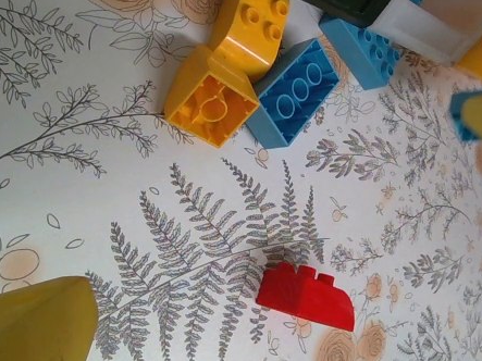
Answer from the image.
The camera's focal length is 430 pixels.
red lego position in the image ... (305, 294)
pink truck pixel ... No pink truck in view.
